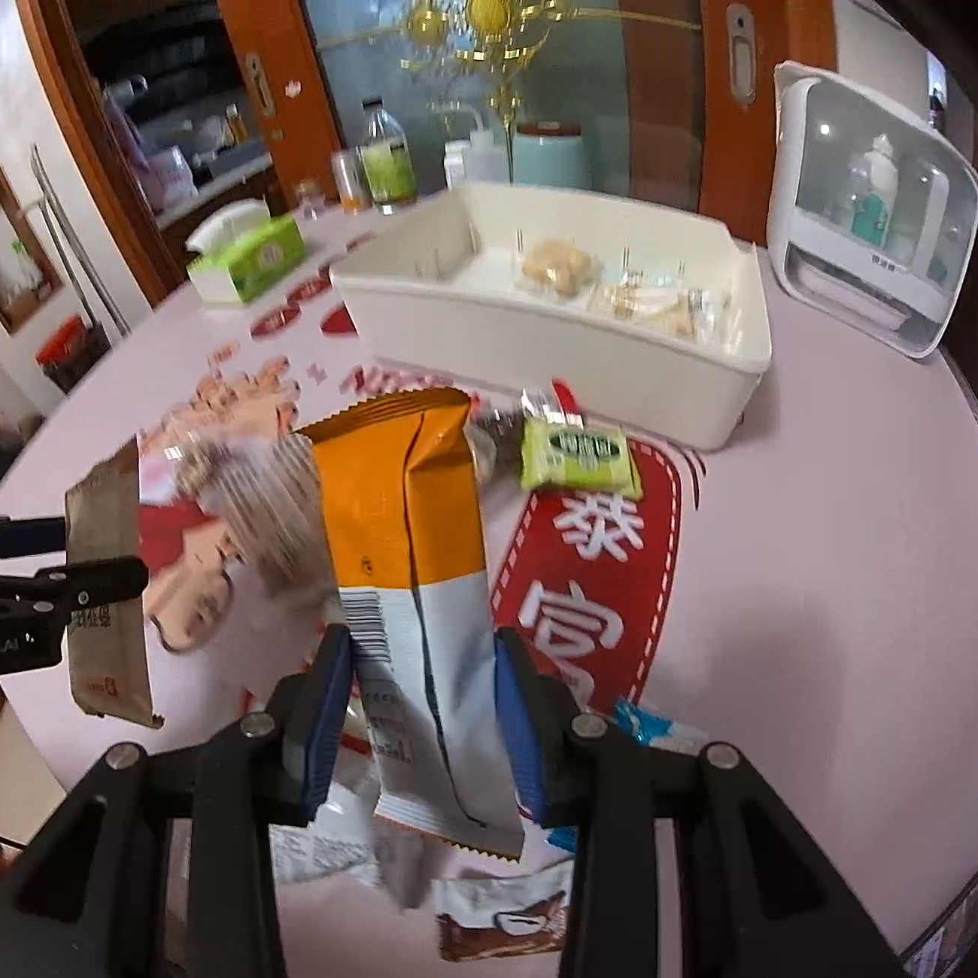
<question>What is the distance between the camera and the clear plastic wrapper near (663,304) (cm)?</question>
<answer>~31.2 centimetres</answer>
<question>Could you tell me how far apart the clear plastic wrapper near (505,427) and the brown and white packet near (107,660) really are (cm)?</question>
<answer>~25.8 centimetres</answer>
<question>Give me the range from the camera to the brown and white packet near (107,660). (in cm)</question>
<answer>~16.3 centimetres</answer>
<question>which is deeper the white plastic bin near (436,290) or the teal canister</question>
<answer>the teal canister</answer>
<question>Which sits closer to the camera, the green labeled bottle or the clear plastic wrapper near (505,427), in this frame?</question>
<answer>the clear plastic wrapper</answer>
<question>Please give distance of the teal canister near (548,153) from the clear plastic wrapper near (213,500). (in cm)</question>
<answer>~55.7 centimetres</answer>
